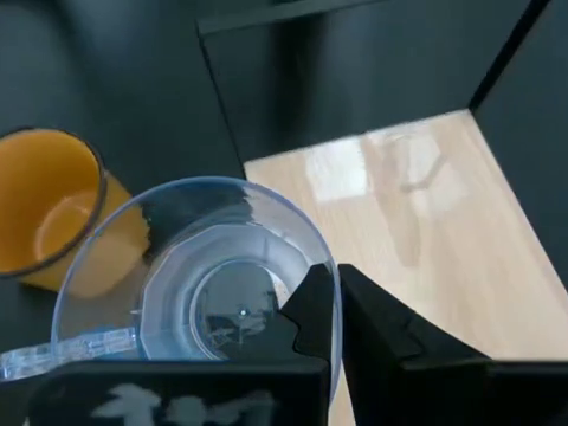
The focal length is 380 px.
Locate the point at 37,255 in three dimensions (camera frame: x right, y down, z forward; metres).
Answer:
(-0.199, 0.034, 0.314)

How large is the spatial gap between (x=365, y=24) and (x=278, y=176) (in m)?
0.128

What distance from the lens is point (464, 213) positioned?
286 millimetres

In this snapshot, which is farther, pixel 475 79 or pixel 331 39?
pixel 475 79

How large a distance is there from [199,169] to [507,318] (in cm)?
27.9

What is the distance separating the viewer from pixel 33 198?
30.6cm

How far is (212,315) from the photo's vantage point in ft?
0.509

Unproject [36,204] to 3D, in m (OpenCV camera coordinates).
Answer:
(-0.197, -0.007, 0.310)

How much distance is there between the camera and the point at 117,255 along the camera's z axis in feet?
0.446

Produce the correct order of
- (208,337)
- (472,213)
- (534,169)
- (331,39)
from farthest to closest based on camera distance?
1. (534,169)
2. (472,213)
3. (331,39)
4. (208,337)

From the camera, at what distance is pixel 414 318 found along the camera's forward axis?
7.1 cm

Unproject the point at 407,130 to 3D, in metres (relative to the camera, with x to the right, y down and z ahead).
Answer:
(0.103, -0.069, 0.317)

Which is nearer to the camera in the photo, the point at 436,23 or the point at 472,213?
the point at 436,23

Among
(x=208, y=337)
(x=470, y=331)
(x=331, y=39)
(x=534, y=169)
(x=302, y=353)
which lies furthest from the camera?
(x=534, y=169)

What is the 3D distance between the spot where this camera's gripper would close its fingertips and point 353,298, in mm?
27

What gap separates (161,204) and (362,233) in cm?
18.0

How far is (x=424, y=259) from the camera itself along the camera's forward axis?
274 millimetres

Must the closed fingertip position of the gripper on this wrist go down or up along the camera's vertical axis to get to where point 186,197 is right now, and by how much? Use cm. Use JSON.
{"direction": "up", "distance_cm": 2.4}

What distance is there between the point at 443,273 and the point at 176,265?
0.641 feet

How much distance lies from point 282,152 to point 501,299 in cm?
19.5

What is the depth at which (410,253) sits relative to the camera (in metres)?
0.277

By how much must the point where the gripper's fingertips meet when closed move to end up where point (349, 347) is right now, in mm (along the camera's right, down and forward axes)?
(1, 12, -22)

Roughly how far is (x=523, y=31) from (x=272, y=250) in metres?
0.235

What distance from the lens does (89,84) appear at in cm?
40.9

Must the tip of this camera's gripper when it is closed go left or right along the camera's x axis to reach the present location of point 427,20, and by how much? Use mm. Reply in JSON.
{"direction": "right", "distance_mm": 75}

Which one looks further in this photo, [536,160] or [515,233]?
[536,160]

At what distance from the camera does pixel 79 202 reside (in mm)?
334
